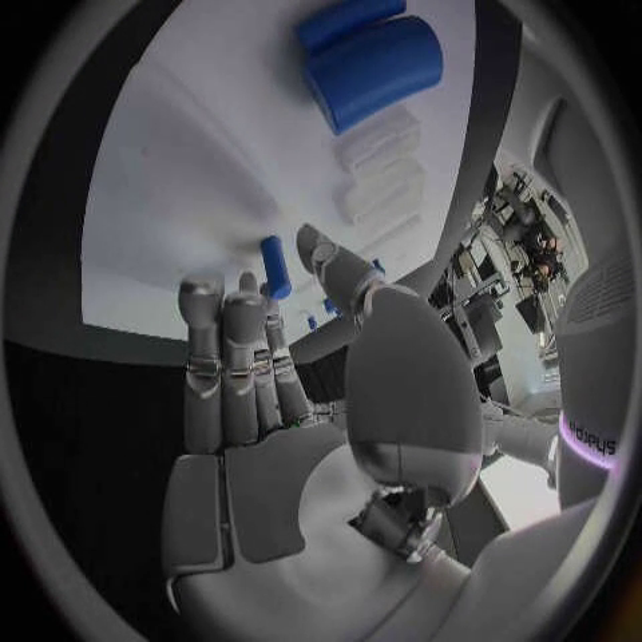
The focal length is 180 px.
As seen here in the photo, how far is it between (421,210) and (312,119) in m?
0.16

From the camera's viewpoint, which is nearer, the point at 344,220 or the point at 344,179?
the point at 344,179

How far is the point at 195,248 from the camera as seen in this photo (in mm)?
114

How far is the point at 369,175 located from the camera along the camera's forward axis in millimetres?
121

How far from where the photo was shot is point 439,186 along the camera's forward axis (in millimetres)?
146

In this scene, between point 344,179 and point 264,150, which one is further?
point 344,179

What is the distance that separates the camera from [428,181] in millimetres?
137

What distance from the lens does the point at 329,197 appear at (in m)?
0.13

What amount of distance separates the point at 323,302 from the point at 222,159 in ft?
0.74

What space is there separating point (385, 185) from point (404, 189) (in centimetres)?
2.5

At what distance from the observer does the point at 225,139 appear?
0.07m

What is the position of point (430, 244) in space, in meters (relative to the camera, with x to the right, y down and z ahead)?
(0.186, -0.099, 0.249)

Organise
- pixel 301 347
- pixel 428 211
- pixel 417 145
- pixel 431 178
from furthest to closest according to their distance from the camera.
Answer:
pixel 301 347 → pixel 428 211 → pixel 431 178 → pixel 417 145

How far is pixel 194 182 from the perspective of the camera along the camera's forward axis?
0.08 m

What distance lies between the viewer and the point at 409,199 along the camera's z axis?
154 mm

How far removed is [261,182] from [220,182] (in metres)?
0.03

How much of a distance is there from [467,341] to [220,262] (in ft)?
4.66

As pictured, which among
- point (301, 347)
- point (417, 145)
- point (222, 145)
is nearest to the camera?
point (222, 145)

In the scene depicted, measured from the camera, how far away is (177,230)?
95mm

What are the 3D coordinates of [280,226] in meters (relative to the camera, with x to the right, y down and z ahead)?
(-0.029, -0.060, 0.136)

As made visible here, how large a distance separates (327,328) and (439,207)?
1.062ft

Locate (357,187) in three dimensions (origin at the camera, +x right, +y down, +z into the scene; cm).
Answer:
(3.3, -8.5, 12.8)

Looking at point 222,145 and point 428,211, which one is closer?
point 222,145
